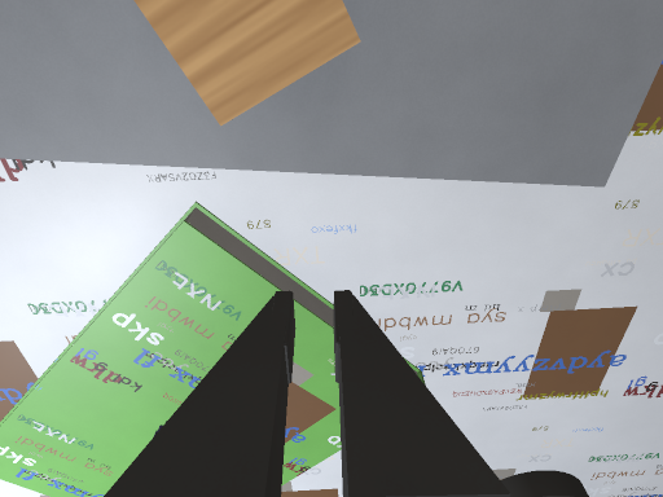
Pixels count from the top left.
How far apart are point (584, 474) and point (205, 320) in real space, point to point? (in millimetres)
Close to 323 millimetres.
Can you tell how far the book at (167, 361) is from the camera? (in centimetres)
20.5 centimetres from the camera.
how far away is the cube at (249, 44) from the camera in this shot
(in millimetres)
The cube at (249, 44) sits about 105 millimetres away.
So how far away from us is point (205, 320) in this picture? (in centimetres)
Looks like 19.1 centimetres.
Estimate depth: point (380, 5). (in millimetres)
It's 140 millimetres away.
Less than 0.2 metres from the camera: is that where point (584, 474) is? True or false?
False
